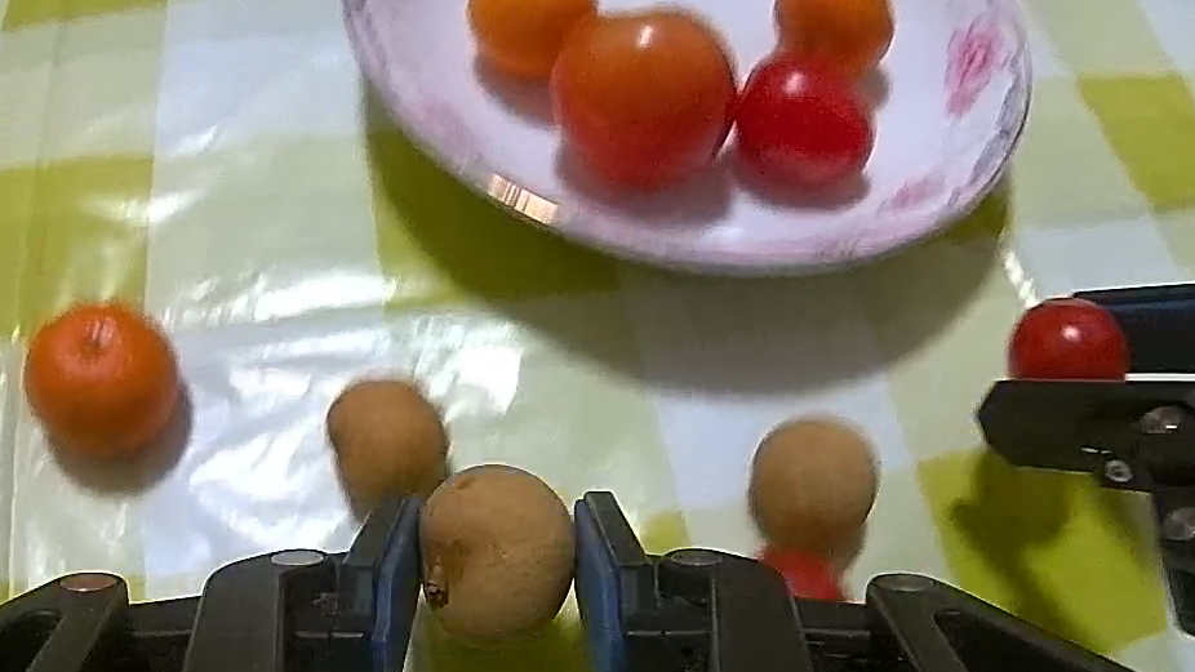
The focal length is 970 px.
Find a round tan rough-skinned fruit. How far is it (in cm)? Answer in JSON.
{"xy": [494, 530], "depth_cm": 13.9}
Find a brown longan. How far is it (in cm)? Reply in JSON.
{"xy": [387, 432], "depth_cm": 18.1}
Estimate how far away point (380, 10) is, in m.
0.228
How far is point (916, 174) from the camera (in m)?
0.222
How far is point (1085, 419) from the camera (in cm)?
15.1
